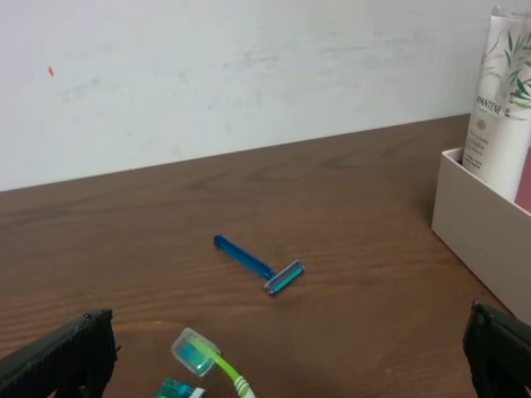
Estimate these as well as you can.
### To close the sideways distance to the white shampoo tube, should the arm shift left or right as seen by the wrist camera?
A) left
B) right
B

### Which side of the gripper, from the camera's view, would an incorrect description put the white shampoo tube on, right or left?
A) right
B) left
B

